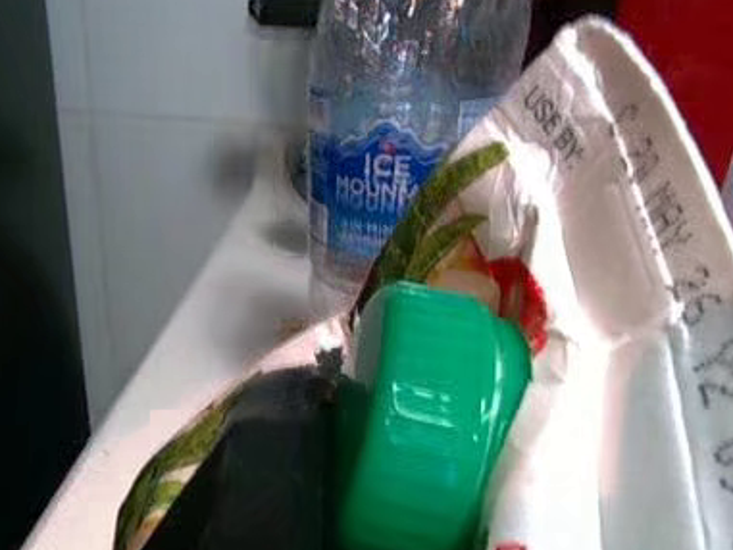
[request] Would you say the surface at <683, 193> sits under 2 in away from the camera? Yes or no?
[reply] No
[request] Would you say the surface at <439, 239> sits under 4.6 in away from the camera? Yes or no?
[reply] Yes
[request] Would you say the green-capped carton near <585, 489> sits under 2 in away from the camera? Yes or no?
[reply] No
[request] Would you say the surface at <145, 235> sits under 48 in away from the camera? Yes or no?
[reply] Yes
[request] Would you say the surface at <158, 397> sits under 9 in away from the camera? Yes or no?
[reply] No
